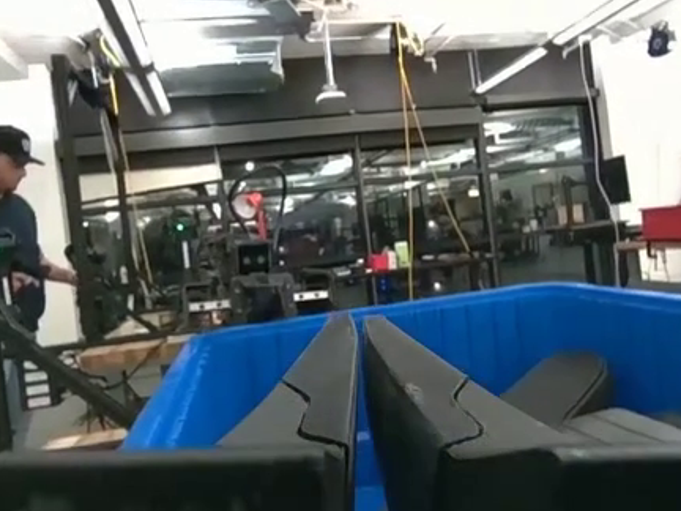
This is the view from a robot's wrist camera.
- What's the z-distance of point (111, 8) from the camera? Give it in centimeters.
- I'd say 244.3 cm.
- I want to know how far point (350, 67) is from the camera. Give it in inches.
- That's 205.2 in.
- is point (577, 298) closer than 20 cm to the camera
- nope
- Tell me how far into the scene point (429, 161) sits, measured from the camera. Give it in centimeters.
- Point (429, 161) sits about 524.9 cm away.
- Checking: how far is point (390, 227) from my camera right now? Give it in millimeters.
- Roughly 5164 mm.
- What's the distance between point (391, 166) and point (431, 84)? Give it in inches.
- Straight line: 37.7 in.
